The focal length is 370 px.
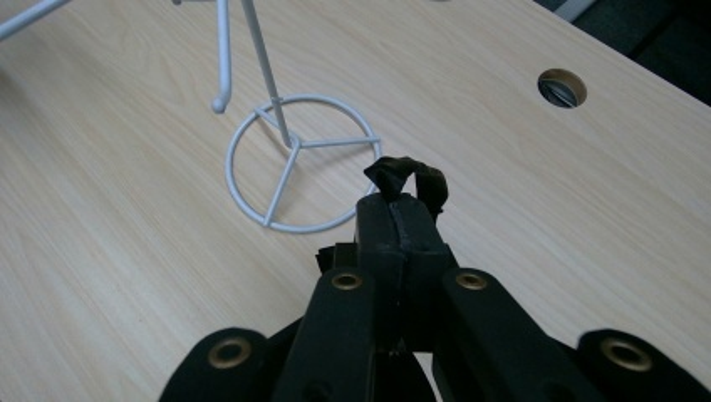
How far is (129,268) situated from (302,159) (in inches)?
6.48

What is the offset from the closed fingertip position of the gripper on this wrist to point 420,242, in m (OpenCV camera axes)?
(0.006, 0.003, -0.027)

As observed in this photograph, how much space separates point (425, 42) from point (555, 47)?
0.139m

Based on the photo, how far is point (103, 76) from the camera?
1.181 ft

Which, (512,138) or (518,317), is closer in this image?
(518,317)

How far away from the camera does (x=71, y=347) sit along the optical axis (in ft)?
0.871

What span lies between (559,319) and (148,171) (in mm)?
362

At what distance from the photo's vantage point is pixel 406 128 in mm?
341

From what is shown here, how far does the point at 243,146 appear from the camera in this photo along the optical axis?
33.0 centimetres

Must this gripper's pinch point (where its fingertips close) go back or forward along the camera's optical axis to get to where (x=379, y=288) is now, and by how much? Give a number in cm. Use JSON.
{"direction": "back", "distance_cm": 2.9}

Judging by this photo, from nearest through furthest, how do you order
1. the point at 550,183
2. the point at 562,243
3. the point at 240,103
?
the point at 562,243 < the point at 550,183 < the point at 240,103

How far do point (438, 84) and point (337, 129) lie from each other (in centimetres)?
11.3

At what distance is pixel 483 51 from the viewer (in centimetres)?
37.8

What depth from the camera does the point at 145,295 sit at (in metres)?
0.280

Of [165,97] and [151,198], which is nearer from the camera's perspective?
[151,198]

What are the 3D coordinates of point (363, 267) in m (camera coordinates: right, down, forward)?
(0.002, 0.015, 0.084)

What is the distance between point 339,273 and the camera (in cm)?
7.7

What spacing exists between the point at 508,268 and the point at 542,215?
5.9cm

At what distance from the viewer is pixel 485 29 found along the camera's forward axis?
390 mm

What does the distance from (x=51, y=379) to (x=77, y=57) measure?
0.994 ft

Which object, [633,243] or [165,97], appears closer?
[633,243]

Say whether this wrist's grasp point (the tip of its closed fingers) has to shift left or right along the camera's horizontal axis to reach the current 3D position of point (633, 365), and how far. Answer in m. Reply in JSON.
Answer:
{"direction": "right", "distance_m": 0.033}

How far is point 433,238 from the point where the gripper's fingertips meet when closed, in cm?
2.7

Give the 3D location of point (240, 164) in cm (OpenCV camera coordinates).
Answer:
(-10.1, -3.2, 32.3)

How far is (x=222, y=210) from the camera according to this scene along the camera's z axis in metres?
0.307

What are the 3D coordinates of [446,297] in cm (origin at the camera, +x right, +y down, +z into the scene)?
(1.8, 1.9, 7.1)

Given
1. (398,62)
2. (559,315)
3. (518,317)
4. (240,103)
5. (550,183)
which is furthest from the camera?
(398,62)
